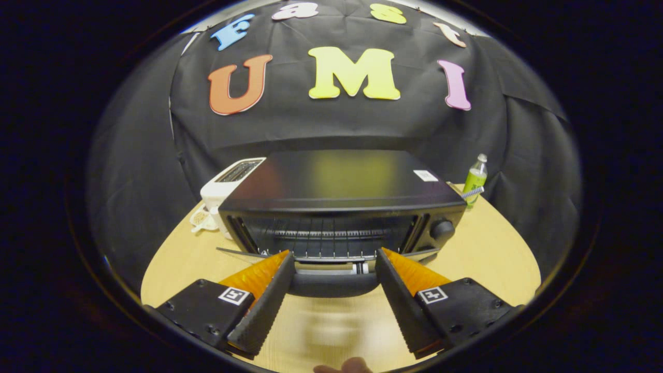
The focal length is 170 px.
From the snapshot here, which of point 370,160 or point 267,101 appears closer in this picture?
point 370,160

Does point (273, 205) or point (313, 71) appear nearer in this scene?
point (273, 205)

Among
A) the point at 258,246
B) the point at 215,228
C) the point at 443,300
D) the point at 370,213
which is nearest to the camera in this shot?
the point at 443,300

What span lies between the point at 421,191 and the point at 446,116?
635 mm

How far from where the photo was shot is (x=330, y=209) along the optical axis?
0.17m

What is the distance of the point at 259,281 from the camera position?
0.09m

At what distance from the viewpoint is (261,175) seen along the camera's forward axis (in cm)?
24.7

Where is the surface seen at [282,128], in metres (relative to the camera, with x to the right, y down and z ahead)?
(-0.195, -0.274, 0.561)

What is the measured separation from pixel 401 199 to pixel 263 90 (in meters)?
0.65

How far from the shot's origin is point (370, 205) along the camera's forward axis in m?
0.18

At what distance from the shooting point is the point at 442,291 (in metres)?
0.06

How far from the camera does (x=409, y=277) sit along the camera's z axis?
0.09 meters

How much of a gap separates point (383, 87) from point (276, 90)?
1.316 ft

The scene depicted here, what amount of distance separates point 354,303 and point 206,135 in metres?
0.83

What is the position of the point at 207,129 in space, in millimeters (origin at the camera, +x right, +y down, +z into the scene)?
(-550, -314, 527)

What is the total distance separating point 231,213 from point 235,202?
17 mm

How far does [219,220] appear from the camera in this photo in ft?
1.02

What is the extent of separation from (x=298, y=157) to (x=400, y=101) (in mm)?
509

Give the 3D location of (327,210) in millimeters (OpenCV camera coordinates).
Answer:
(-9, 20, 173)

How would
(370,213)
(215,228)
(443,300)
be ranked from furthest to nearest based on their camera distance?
(215,228) → (370,213) → (443,300)

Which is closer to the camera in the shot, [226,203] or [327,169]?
[226,203]

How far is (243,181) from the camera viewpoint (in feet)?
0.76

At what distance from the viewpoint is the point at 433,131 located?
0.58m
